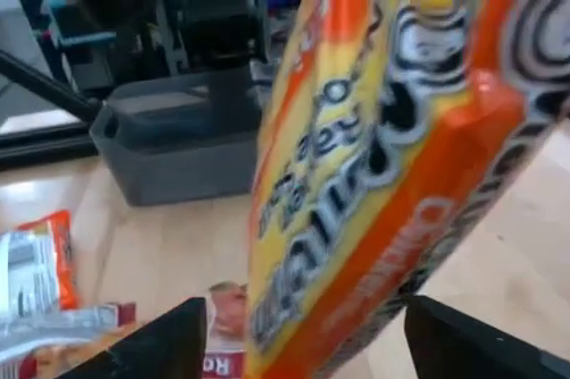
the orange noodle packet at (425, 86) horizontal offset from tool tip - 12 mm right
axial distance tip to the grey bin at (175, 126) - 406 mm
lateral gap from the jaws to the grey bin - 113 mm left
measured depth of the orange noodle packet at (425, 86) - 59 mm
